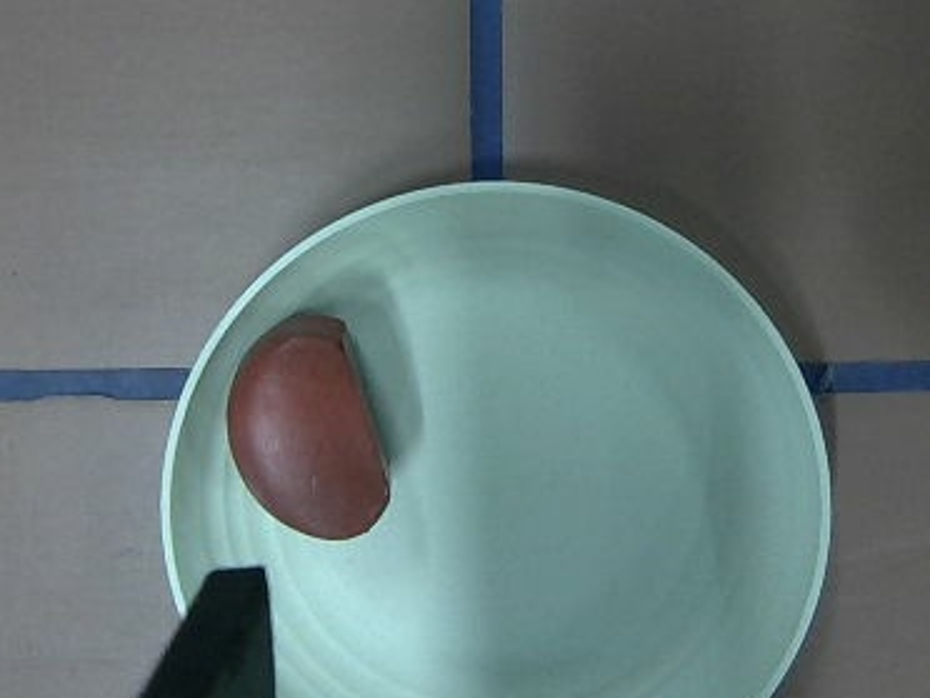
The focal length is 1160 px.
The green bowl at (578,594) closer than 38 cm to the fingertips? -> yep
